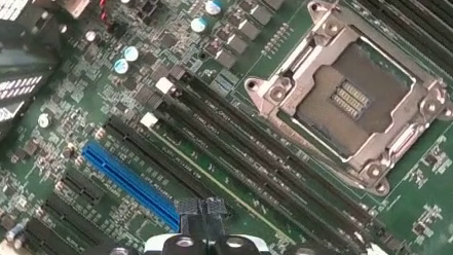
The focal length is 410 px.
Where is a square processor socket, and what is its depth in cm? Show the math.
Position in the image: (347, 97)
Edges: (291, 52), (410, 145)
Span in pixels = √((410 - 291)² + (145 - 52)²) = 151 px
Physical span ≈ 8.5 cm
Distance from the camera = focal length · physical span / span in pixels = 410 · 8.5 / 151 = 23.1 cm
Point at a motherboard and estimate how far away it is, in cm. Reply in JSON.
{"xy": [284, 89], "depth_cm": 22.4}
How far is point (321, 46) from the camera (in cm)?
22.2
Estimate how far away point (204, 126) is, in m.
0.234
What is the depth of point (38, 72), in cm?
21.8
